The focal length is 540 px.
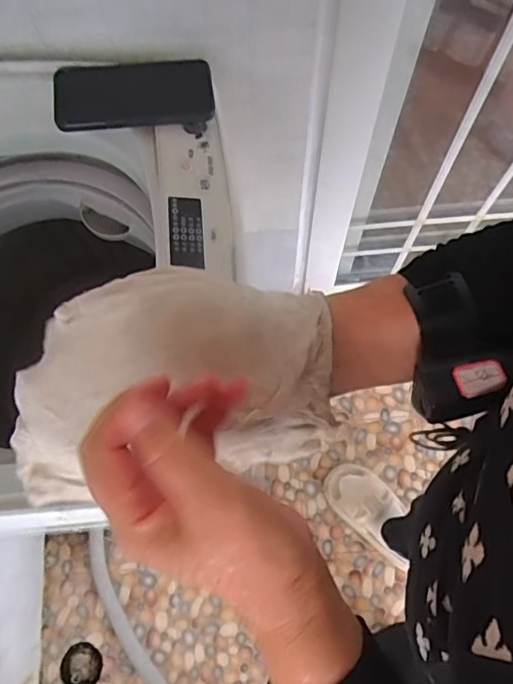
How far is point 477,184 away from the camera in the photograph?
151.9 cm

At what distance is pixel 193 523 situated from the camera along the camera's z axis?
232mm

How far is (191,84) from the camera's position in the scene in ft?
2.023

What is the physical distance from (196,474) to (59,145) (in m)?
0.570

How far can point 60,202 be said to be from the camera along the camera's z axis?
0.710 metres

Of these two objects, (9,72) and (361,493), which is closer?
(9,72)

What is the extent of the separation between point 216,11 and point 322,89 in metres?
0.183

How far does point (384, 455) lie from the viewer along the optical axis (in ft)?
4.298

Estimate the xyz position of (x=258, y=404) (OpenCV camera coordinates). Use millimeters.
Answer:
(1, 38, 332)

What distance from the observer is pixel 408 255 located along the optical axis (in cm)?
124.5

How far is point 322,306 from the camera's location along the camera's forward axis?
34.4 centimetres

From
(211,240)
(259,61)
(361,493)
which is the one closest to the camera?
(211,240)

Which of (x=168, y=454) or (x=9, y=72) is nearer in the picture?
(x=168, y=454)

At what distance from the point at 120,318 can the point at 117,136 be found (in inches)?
13.87

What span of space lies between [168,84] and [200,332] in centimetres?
41.1

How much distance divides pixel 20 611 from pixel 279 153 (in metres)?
1.054

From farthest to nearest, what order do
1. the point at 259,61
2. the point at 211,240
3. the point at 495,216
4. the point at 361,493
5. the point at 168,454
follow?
the point at 361,493, the point at 495,216, the point at 259,61, the point at 211,240, the point at 168,454

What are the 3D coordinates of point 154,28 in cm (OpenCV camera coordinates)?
(-11.3, -34.9, 60.5)

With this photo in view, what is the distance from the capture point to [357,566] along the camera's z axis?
4.182 feet

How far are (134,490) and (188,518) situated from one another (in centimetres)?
3.1

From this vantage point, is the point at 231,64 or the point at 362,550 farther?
the point at 362,550

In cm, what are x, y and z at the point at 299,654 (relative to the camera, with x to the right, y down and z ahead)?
(1.9, 14.1, 24.5)

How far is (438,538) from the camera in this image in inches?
15.99
